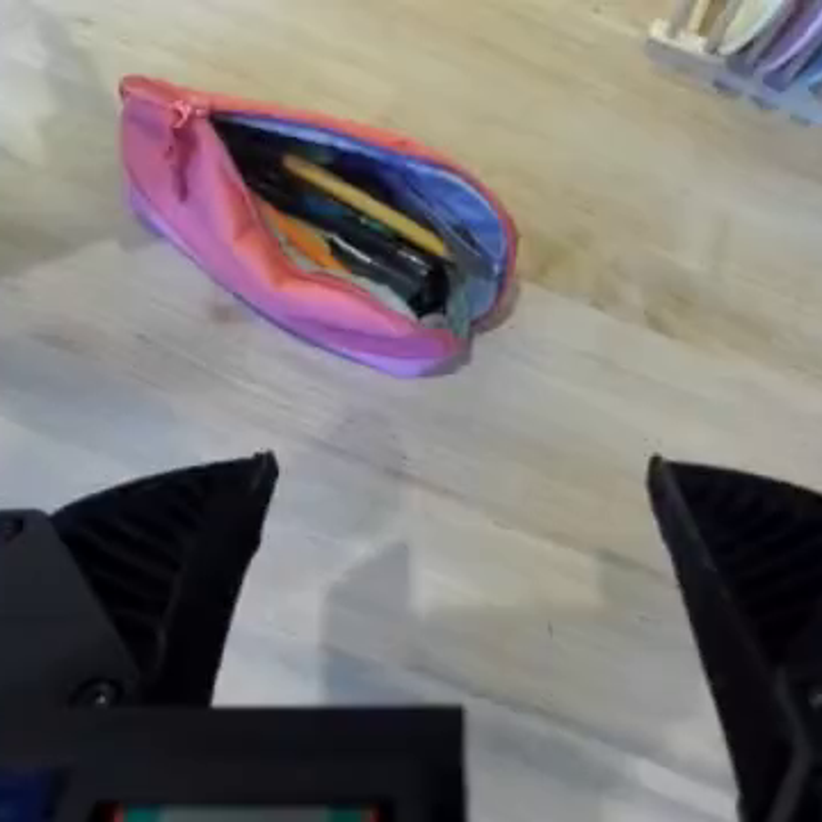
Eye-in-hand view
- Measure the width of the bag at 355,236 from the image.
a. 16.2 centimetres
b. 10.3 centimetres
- b
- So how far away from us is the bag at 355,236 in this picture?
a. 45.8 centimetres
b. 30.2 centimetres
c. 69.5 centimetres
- a
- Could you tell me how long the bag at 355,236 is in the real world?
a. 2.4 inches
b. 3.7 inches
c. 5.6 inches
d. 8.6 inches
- d
